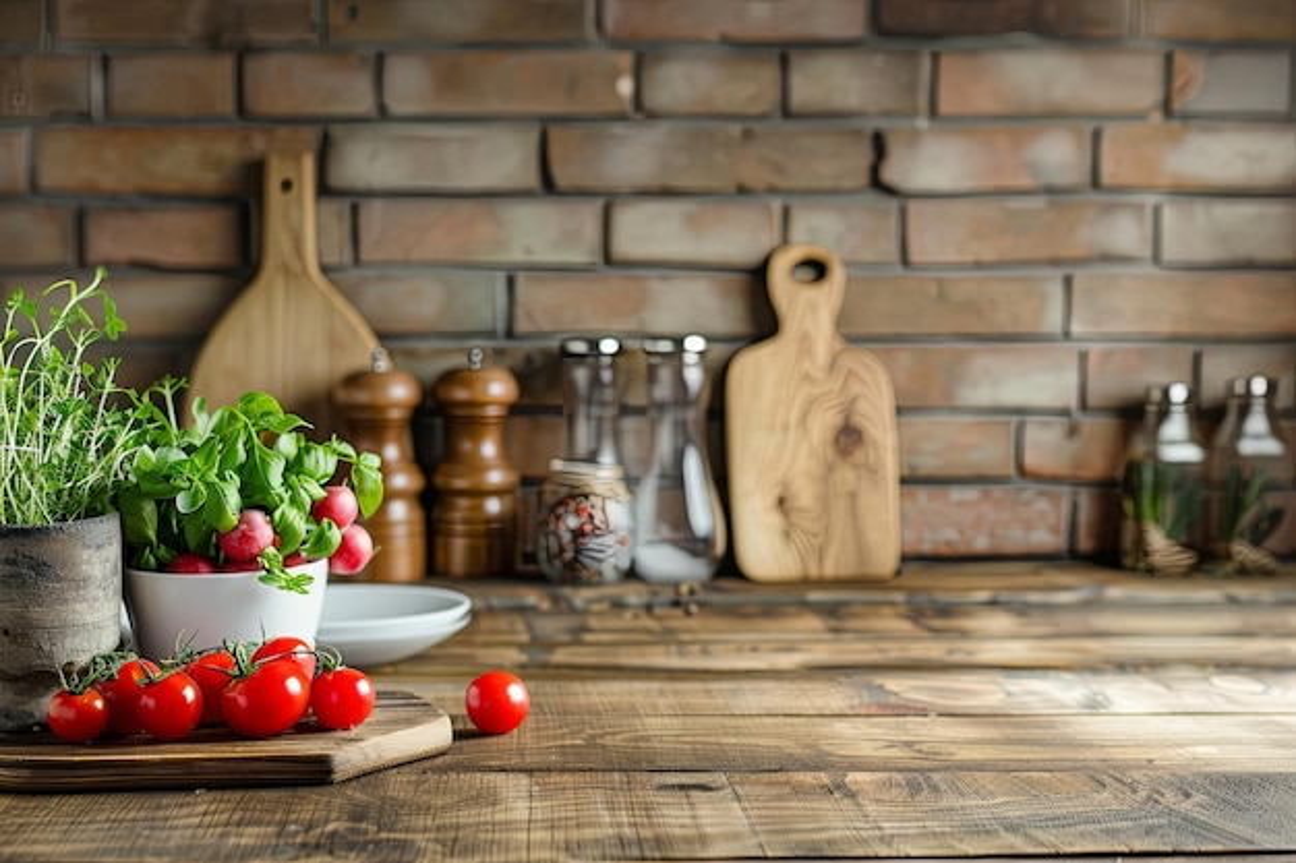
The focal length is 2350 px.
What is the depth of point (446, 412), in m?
1.677
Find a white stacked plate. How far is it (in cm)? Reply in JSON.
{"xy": [390, 619], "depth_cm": 145.4}
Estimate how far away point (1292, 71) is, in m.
1.730
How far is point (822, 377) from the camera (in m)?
1.699
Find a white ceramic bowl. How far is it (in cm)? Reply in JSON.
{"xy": [218, 609], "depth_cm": 131.7}
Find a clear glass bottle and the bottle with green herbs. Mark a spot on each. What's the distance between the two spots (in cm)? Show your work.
Clear glass bottle: at (678, 470), depth ≈ 166.8 cm
Bottle with green herbs: at (1245, 481), depth ≈ 170.6 cm
Offset across the image ≈ 41.3 cm
Depth offset = 170.6 - 166.8 = 3.8 cm
Distance = sqrt(offset across the image^2 + depth offset^2) = sqrt(41.3^2 + 3.8^2) = 41.5 cm
